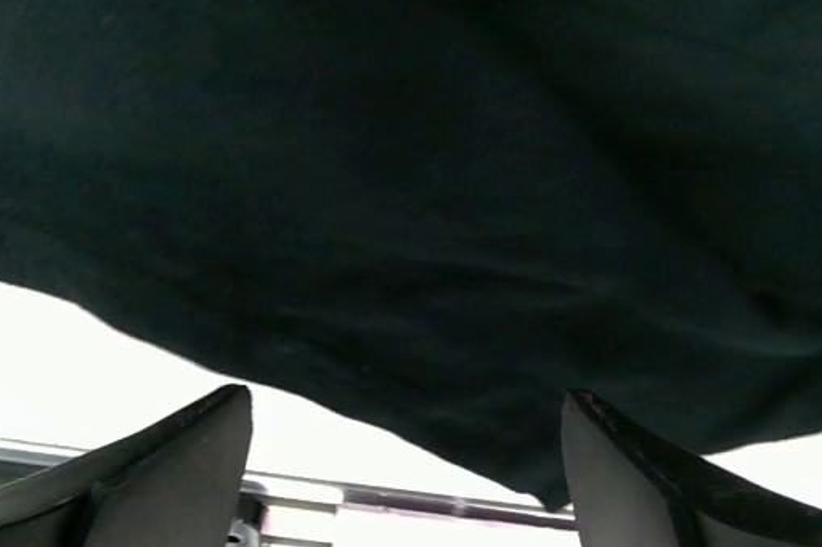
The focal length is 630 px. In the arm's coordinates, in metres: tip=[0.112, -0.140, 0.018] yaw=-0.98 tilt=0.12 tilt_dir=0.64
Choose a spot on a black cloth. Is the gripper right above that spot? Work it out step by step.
Black cloth: at (426, 186)
Spot straight below the gripper: (404, 374)
Gap right in the image: about 0.006 m
Gap up in the image: about 0.055 m
Image right, in the arm's axes = (cos(yaw), sin(yaw)) = (cos(-0.98), sin(-0.98)) = (0.557, -0.830)
Image up, in the arm's axes = (-sin(yaw), cos(yaw)) = (0.830, 0.557)
Move = gap right * image right + gap up * image up = 0.006 * (0.557, -0.830) + 0.055 * (0.830, 0.557) = (0.049, 0.026) m
Target = tip + move = (0.112, -0.140) + (0.049, 0.026) = (0.161, -0.114) m
Length of the move = sqrt(0.049^2 + 0.026^2) = 0.055 m
Lined up (within 0.02 m)? 0.055 >= 0.02, so no
